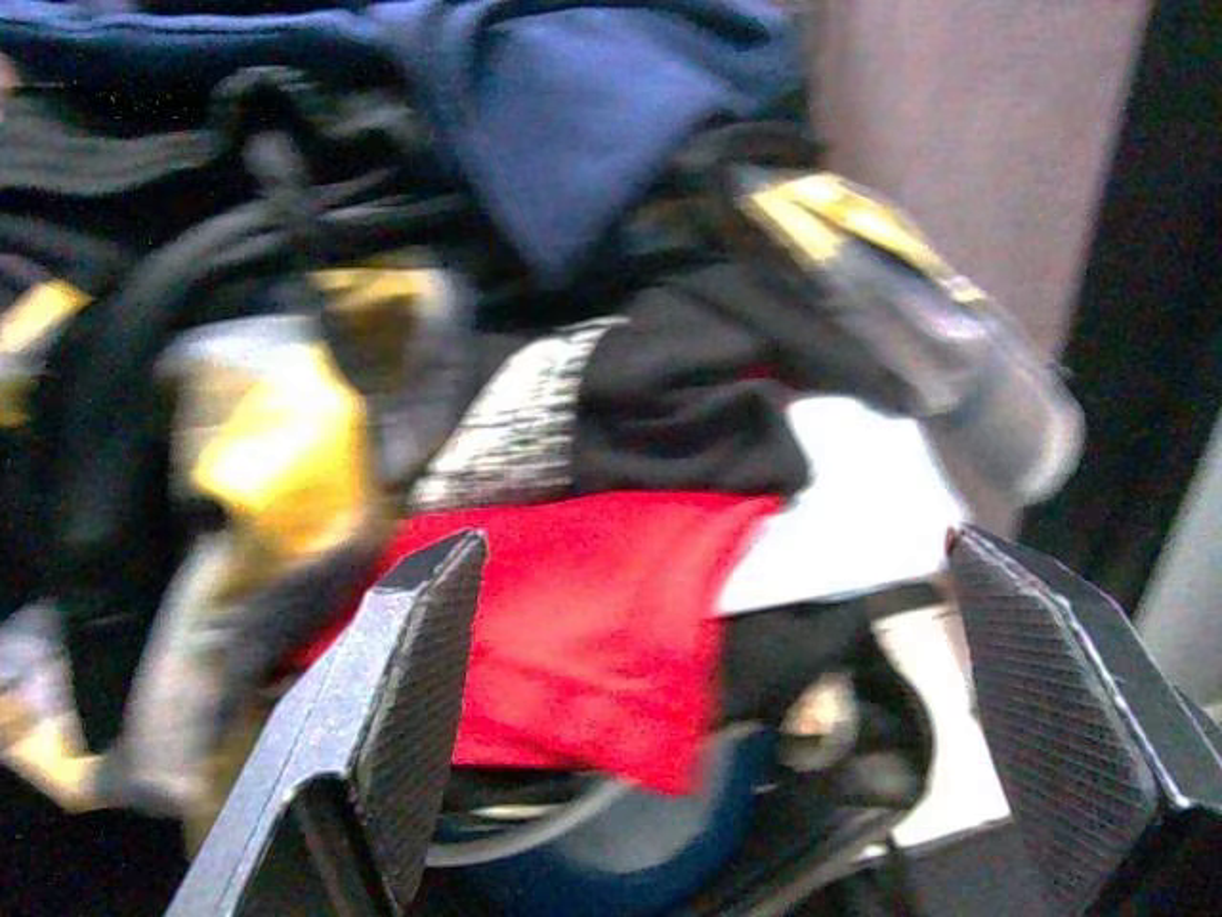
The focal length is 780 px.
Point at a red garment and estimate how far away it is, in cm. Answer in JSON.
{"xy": [571, 610], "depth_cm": 18.4}
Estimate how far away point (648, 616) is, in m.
0.179
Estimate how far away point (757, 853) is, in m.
0.467
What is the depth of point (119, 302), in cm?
19.9
